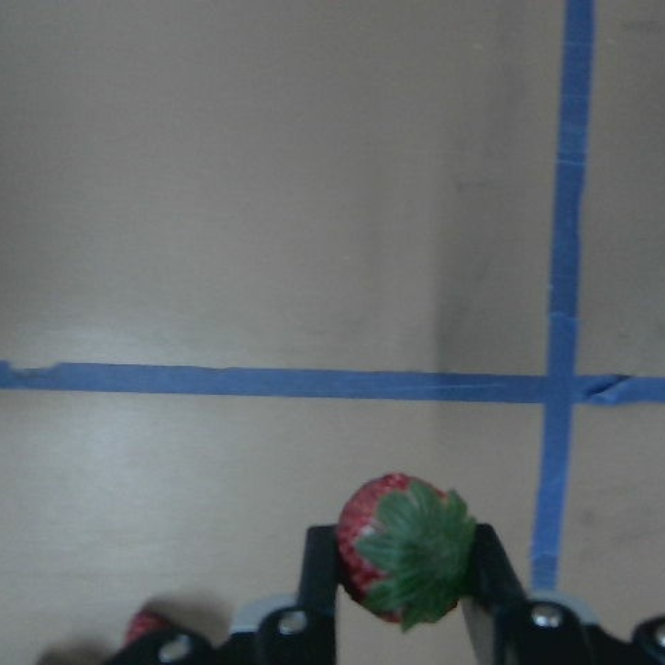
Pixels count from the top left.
- How far should the jaws open to grab the strawberry at 406,532 (meters)? Number only.
= 0.029
